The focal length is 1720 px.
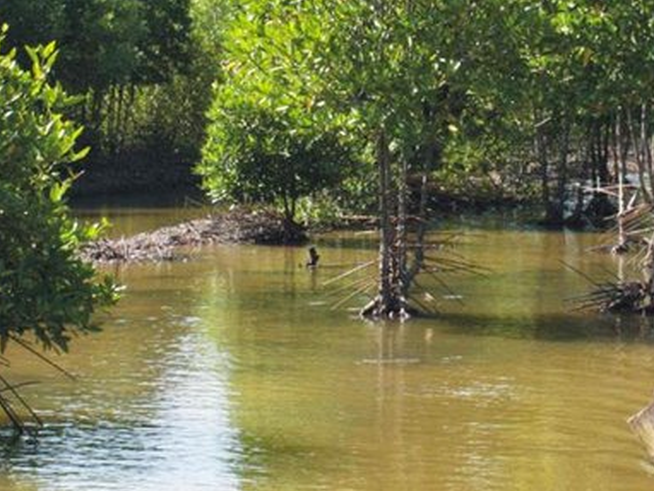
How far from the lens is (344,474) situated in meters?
16.1

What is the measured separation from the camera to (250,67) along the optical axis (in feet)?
81.3

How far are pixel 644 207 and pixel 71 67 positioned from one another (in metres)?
29.7

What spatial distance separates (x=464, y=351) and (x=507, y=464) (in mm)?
7205

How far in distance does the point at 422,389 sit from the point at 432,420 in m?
1.86

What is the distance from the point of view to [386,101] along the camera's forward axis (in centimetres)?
2418

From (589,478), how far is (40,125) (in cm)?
613

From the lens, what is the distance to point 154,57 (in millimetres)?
62052

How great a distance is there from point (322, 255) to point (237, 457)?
19.6 m

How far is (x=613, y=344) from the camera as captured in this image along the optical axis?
24405mm

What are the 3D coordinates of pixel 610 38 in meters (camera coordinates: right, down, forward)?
(4.27, -3.13, 25.76)

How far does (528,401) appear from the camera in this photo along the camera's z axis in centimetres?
1999

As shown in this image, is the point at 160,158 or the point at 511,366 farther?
the point at 160,158

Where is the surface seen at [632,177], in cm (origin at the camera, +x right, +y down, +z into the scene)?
(1128, -253, 6307)

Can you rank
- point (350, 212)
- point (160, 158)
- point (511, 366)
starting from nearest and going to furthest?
point (511, 366)
point (350, 212)
point (160, 158)

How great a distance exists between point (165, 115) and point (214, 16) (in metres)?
8.47

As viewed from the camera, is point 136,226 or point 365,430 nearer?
point 365,430

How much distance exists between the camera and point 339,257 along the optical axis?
36.0 metres

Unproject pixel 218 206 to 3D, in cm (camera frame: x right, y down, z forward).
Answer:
(-305, -111, 4878)

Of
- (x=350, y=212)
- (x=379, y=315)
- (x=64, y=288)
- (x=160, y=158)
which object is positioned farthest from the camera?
(x=160, y=158)

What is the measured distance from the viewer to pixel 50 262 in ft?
52.9

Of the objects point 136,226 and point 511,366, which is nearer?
point 511,366

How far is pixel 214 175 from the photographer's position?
1459 inches
